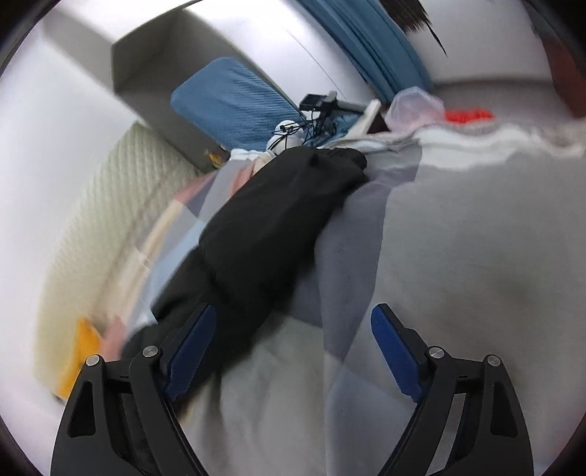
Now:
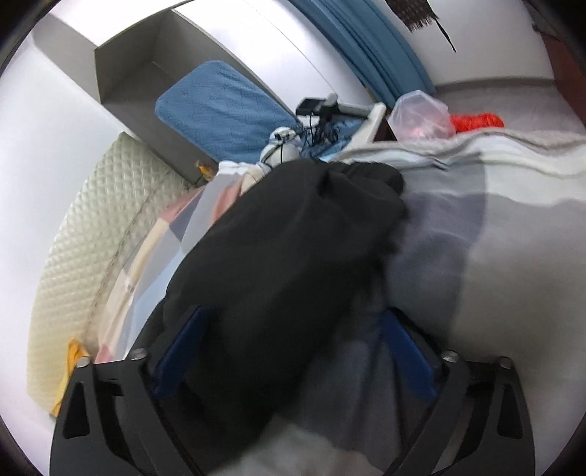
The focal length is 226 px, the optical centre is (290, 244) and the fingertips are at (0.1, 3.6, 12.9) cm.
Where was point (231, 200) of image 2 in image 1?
[245, 179]
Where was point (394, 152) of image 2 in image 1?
[365, 141]
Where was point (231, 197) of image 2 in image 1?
[245, 177]
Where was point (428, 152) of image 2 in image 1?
[387, 141]
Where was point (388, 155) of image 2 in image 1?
[360, 143]
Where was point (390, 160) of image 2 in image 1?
[360, 147]
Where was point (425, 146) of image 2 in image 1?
[387, 136]
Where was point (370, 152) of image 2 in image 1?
[349, 142]
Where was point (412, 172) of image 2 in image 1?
[374, 155]
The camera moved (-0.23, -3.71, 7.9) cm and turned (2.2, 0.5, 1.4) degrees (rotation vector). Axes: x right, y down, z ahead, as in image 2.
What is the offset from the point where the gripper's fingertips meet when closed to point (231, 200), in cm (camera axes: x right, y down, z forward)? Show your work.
In image 1: (245, 179)
Lens distortion: too large to triangulate
Estimated depth ≈ 32.2 cm
Right of the camera ≈ -8.8 cm
Down from the camera ≈ -6.4 cm
From the fingertips = (right, down, depth) - fingertips = (-8.8, -6.4, 32.2) - (0.1, 3.6, 12.9) = (-8.9, -10.0, 19.3) cm
Between the fingers? no
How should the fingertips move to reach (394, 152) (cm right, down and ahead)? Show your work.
In image 1: (365, 141)
Lens distortion: too large to triangulate
Estimated depth ≈ 16.3 cm
Right of the camera ≈ 8.7 cm
Down from the camera ≈ -7.7 cm
From the fingertips = (right, down, depth) - fingertips = (8.7, -7.7, 16.3) - (0.1, 3.6, 12.9) = (8.6, -11.3, 3.4) cm
Between the fingers? no
